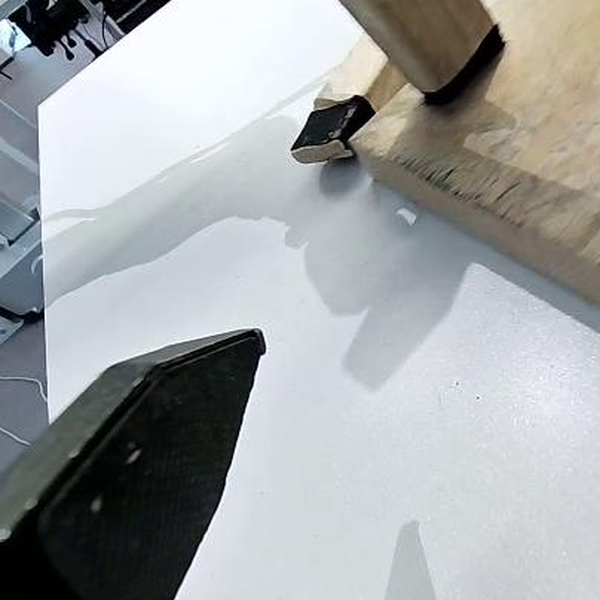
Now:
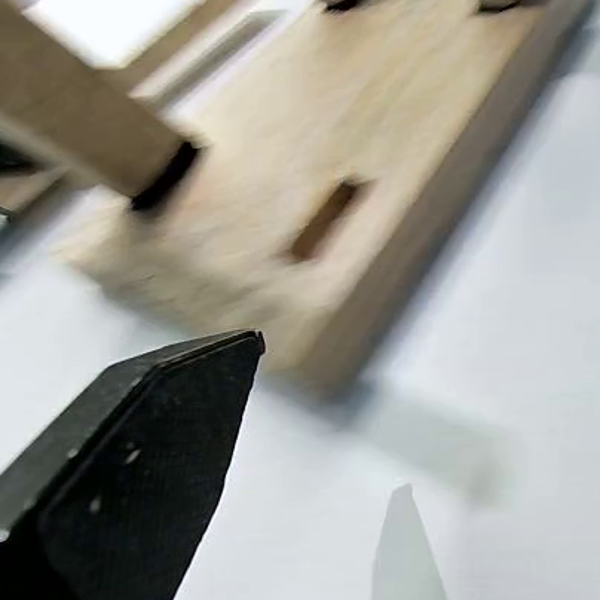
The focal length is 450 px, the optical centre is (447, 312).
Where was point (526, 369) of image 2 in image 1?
out of view
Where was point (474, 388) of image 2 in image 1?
out of view
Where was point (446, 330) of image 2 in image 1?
out of view
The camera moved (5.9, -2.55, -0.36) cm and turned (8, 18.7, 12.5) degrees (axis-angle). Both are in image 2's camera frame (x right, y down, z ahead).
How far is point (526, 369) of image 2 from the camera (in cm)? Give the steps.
Same point in image 1: out of view, so can't triangulate
Depth by eye ≈ 13.5 cm
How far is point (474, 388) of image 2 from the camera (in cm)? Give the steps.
Same point in image 1: out of view, so can't triangulate
Depth by eye ≈ 13.5 cm
